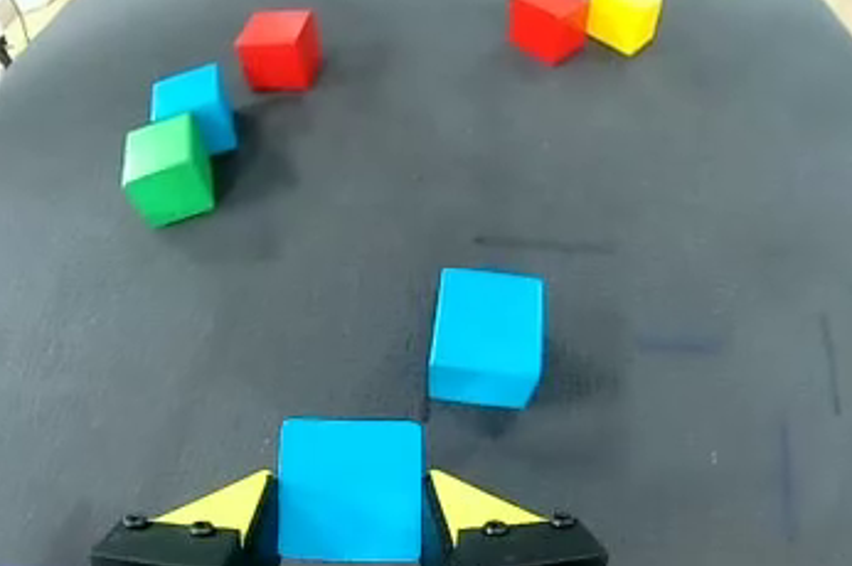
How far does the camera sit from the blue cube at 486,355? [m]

0.132 meters

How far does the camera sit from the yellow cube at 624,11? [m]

0.216 meters

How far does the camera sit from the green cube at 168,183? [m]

0.187 meters

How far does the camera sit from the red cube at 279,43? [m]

0.213 meters

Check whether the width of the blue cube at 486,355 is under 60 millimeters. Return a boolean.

True

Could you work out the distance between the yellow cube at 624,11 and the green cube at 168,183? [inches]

9.2 inches

